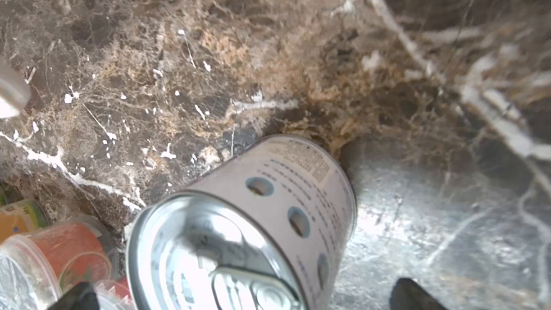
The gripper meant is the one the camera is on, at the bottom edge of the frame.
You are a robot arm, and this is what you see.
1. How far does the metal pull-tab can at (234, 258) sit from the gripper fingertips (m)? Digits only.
0.011
